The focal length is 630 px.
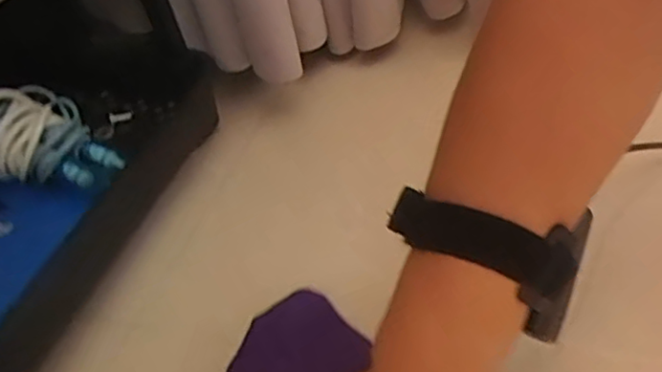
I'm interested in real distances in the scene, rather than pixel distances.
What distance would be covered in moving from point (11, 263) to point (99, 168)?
0.08 meters

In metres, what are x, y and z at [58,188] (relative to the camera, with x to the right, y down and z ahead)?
(-0.179, 0.001, 0.449)

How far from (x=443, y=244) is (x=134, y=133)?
323mm

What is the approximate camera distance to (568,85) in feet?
0.74

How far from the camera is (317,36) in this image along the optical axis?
1.765 ft

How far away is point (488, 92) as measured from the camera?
24.4cm

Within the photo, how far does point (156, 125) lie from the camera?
0.51 meters

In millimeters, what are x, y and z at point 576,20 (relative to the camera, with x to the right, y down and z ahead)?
(90, -61, 217)

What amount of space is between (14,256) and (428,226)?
28.5 centimetres

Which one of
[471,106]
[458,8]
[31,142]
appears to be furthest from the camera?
[458,8]

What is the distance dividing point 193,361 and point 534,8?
301 mm

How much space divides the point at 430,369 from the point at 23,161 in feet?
1.08

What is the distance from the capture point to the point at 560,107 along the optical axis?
0.749 feet

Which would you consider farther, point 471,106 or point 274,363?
point 274,363

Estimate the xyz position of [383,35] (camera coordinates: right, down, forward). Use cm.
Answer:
(4.7, -13.3, 54.8)

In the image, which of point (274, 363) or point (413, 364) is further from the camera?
point (274, 363)

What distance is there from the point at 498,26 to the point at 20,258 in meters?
0.33

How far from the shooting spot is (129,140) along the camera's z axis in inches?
19.85

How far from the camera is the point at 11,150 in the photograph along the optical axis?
45.2cm

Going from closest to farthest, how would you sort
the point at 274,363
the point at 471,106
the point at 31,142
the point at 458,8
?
the point at 471,106, the point at 274,363, the point at 31,142, the point at 458,8

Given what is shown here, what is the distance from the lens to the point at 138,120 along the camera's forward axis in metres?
0.52

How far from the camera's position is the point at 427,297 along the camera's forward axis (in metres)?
0.26
